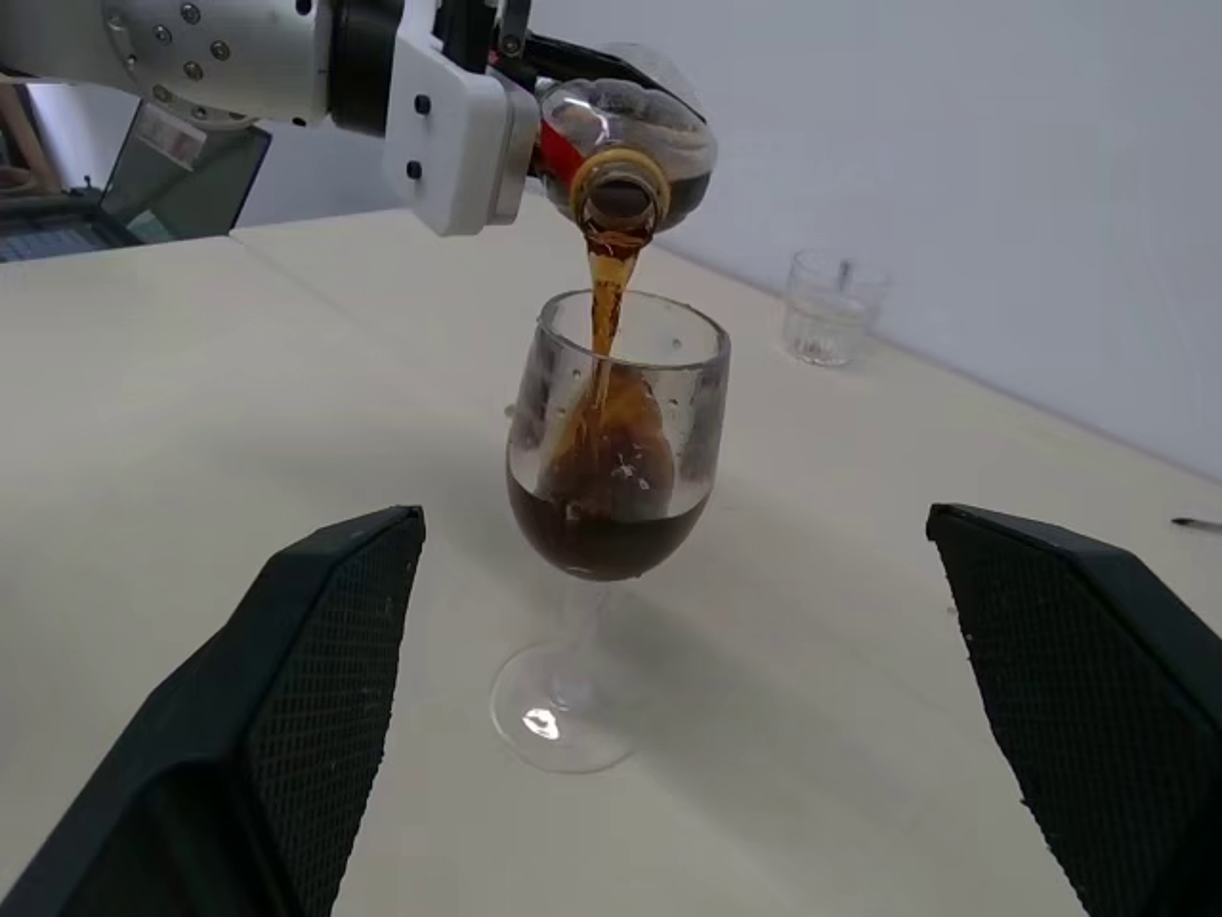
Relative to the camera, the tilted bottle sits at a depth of 0.224 m.
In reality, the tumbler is 0.073 m wide.
